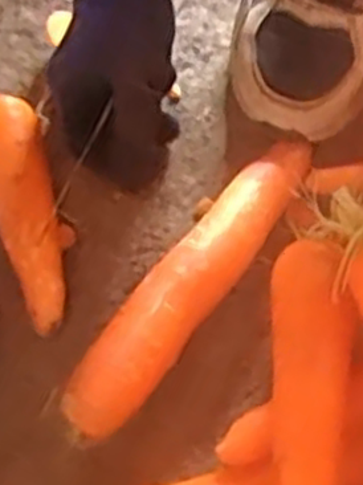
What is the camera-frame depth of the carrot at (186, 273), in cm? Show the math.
Edges: (295, 143), (74, 429)
Real span across the view ≈ 21.6 cm
Span in the image = √((295 - 74)² + (429 - 143)²) = 361 px
Focal length ≈ 870 px
Distance from the camera = focal length · real span / span in the image = 870 · 21.6 / 361 = 52.1 cm
